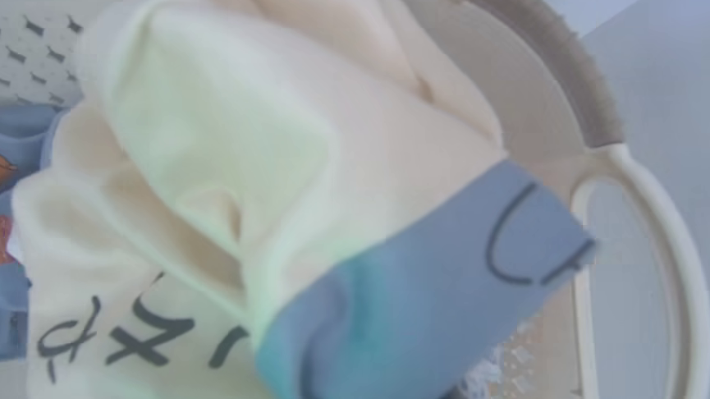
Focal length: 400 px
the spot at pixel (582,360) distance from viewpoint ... 5.4 inches
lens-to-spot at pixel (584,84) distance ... 5.3 inches
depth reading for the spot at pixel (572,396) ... 5.5 inches
